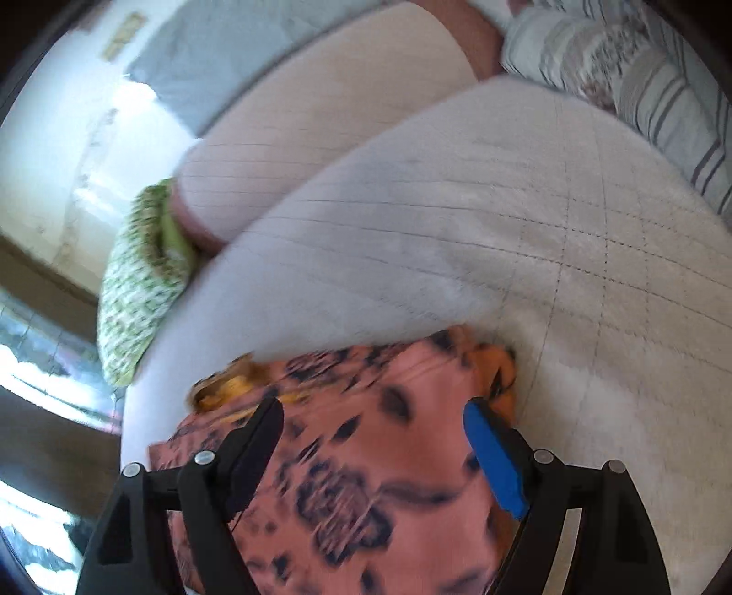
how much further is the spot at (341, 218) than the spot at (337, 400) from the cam 12.0 centimetres
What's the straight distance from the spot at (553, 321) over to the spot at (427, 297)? 9.1 centimetres
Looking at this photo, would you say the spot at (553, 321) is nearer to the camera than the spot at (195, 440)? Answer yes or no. Yes
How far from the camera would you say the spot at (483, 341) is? 16.6 centimetres
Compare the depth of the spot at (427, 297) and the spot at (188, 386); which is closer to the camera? The spot at (427, 297)
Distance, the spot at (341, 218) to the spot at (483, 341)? 22.4 centimetres
